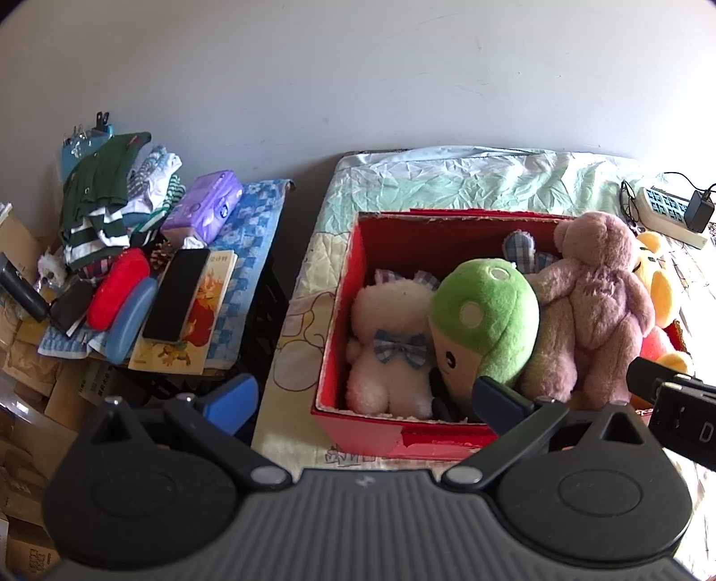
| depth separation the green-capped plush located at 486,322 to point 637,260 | 1.2 inches |
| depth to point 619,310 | 7.0 inches |
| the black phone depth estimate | 17.1 inches |
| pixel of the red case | 117,286 |
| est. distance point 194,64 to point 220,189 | 11.4 inches |
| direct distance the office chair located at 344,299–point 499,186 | not in view |
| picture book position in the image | 202,322 |
